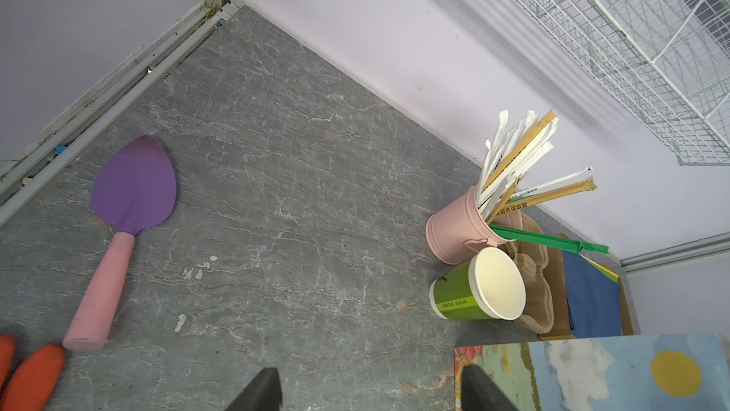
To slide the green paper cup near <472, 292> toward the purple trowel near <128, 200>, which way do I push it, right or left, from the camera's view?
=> left
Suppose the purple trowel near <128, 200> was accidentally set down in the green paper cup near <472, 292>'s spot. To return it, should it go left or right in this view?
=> left
